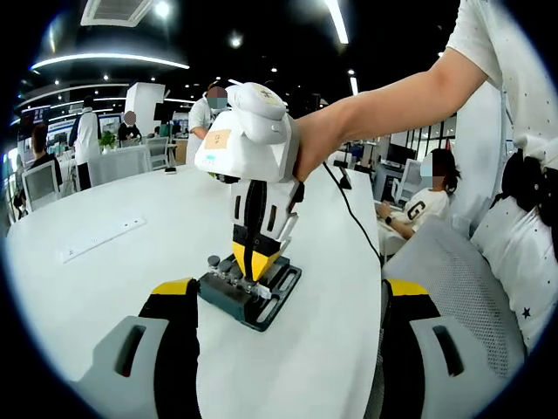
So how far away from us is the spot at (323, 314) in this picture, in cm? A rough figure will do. 24
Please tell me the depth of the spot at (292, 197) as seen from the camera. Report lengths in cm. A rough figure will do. 18
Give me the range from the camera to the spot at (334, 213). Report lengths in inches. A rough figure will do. 25
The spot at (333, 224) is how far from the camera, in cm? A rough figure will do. 55
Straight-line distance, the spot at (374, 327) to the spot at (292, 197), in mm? 237
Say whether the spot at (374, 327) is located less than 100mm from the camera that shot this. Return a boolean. false
